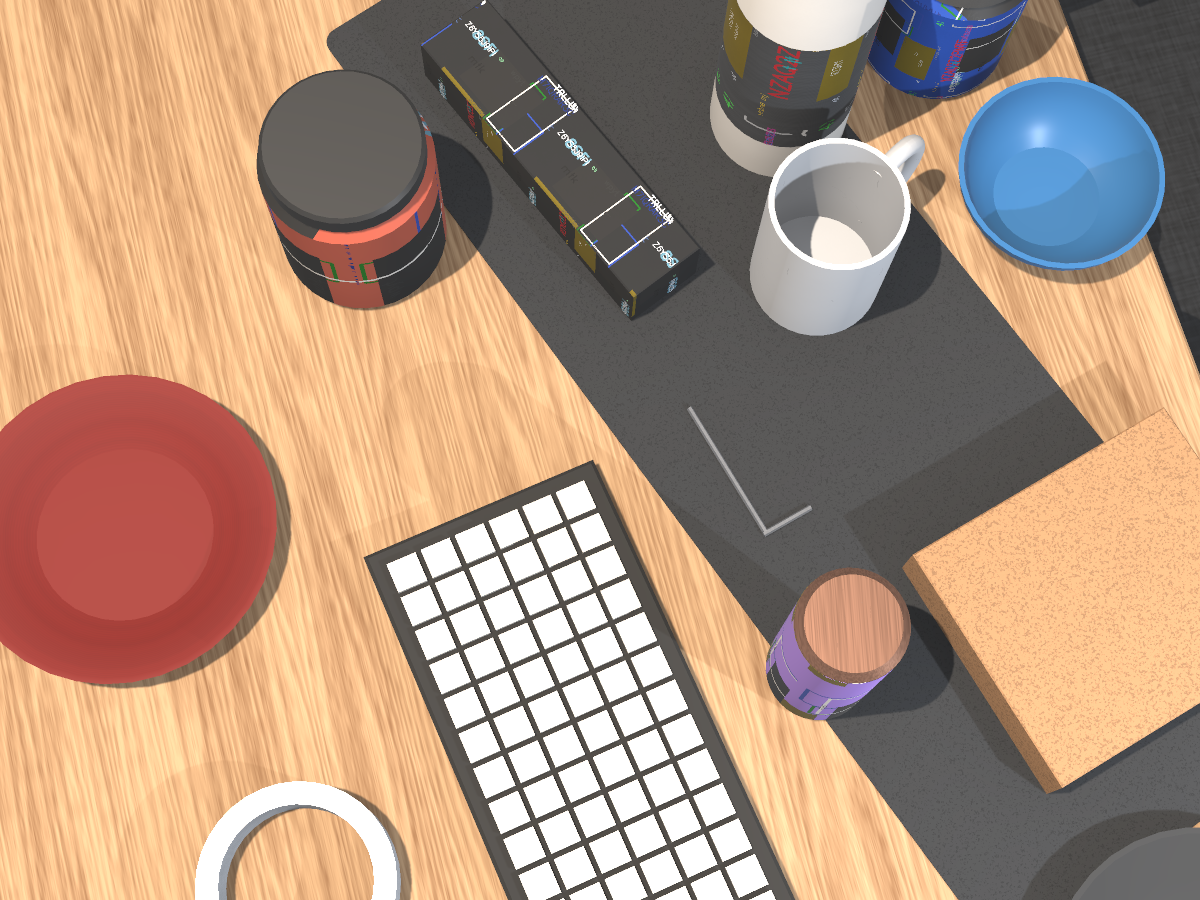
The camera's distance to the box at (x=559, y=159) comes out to 1.025m.
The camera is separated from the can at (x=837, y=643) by 0.861m.
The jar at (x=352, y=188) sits 0.932m from the camera.
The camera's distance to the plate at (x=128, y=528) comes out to 1.003m.
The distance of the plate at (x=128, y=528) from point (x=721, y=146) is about 0.383m.
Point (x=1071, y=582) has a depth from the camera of 0.974m.
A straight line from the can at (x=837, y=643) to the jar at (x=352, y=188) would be 0.320m long.
